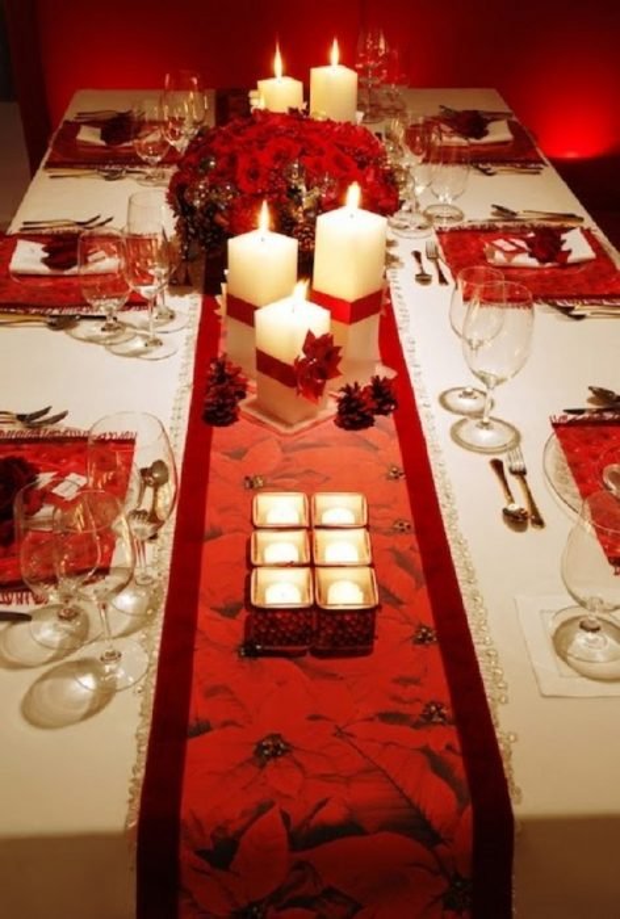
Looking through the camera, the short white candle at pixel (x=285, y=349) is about 1.54 m away.
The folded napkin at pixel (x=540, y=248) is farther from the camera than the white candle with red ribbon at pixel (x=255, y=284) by 0.29 m.
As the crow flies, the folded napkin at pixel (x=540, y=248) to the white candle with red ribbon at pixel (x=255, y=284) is 0.45 m.
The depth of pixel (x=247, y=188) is 1.71 m.
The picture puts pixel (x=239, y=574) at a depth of 1.37 m.
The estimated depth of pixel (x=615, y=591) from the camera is 1.34 m.
